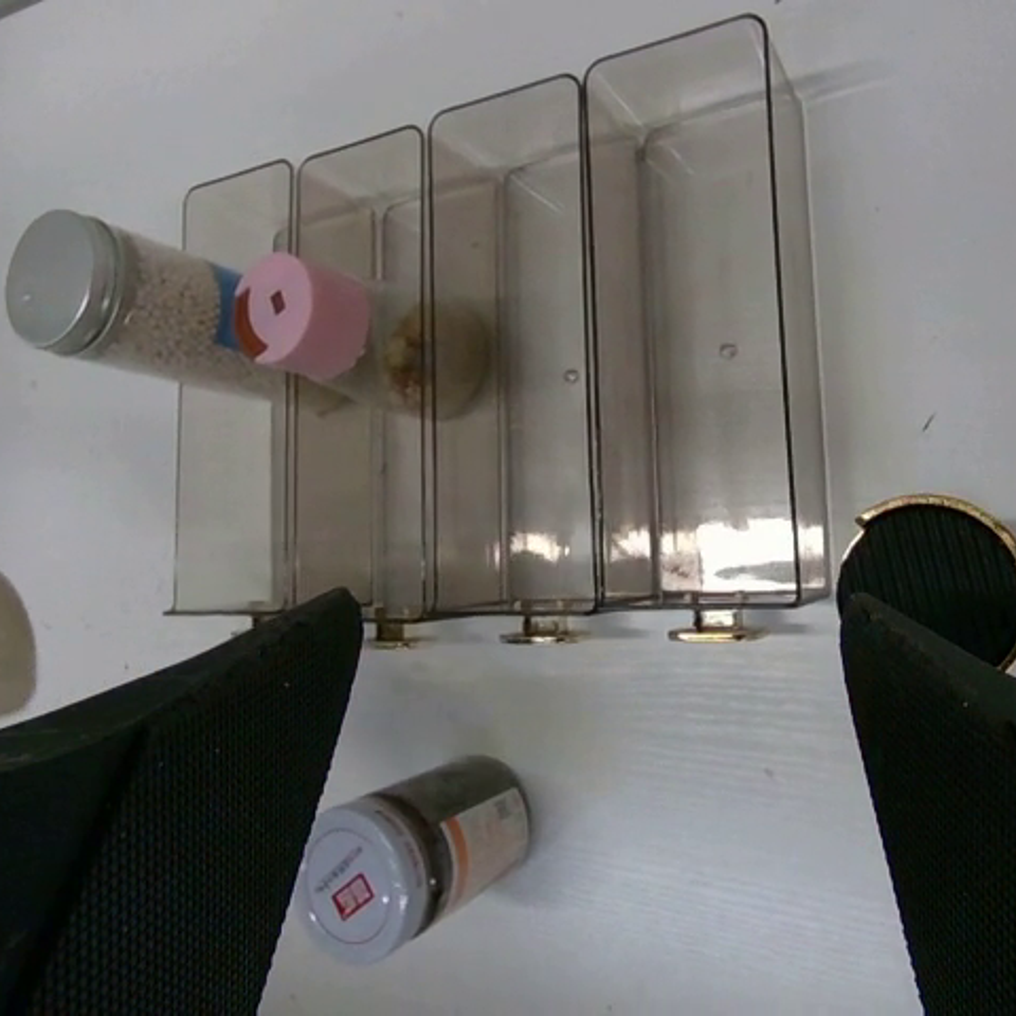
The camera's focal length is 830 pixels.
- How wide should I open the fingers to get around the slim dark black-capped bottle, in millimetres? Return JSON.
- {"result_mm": 56}
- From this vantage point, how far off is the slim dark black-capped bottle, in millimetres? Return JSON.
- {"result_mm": 350}
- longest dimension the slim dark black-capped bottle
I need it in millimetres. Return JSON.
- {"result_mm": 107}
